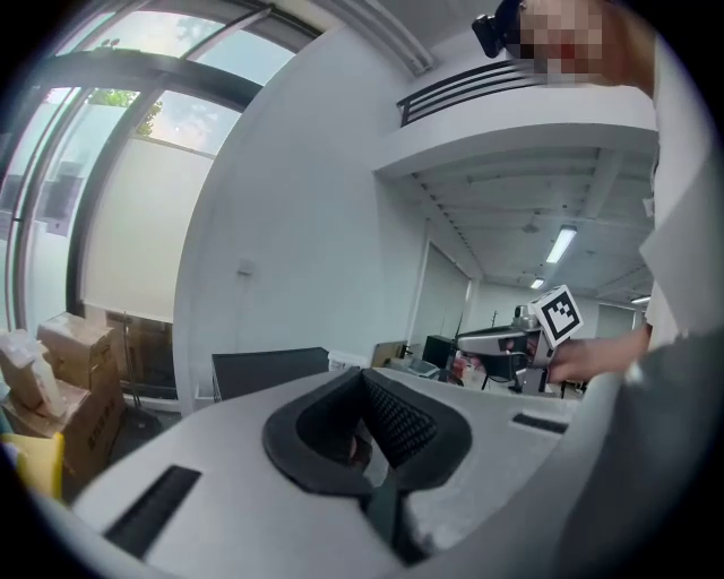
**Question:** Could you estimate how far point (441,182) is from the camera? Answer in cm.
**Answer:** 173.9 centimetres

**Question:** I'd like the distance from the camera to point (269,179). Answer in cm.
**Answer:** 91.5 centimetres

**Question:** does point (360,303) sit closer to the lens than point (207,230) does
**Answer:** No

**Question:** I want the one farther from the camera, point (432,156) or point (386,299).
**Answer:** Point (386,299)

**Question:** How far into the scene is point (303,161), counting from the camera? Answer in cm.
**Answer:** 103.5 centimetres

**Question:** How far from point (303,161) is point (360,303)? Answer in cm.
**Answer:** 126.8 centimetres

